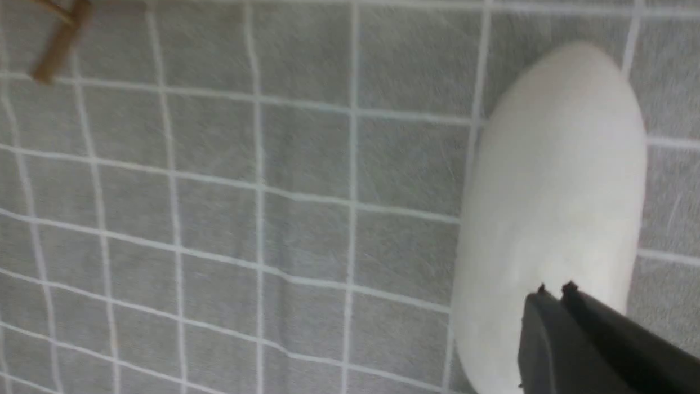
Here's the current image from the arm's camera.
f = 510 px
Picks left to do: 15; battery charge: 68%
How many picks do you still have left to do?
I have 15 picks left to do.
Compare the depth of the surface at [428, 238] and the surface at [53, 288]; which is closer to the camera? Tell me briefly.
Going with the surface at [428, 238].
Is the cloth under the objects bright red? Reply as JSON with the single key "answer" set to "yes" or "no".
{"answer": "no"}
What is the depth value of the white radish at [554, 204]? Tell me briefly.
0.167 m or so.
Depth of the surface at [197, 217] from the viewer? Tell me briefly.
It's 0.261 m away.
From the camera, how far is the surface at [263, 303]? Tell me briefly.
About 0.260 m.
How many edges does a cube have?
A cube has 12 edges.
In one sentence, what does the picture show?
A smooth white oblong object lies on a grey cloth with a white grid pattern, with dark gripper fingertips reaching in beside it.
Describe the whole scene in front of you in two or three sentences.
A grey cloth with thin white grid lines covers the surface, and a pale, rounded, elongated object rests on it toward the right. Your dark gripper tips come in from the lower right corner, partly in front of that object. A blurry brown thing is just visible in the upper left corner.
